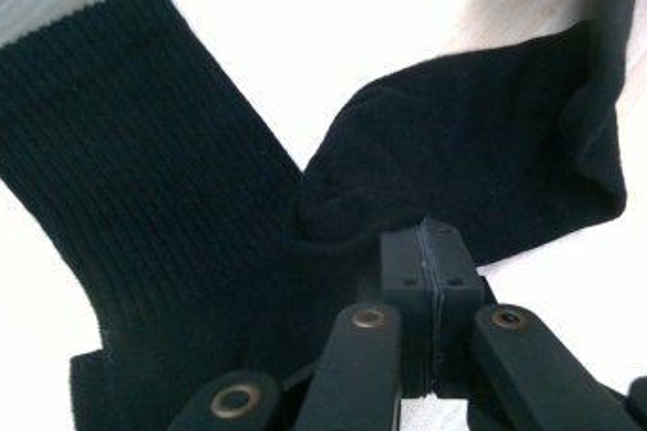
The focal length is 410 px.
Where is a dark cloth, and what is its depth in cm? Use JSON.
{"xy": [210, 242], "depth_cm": 13.4}
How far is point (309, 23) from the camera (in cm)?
15.0
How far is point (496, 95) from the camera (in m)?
0.15
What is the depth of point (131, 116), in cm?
13.4
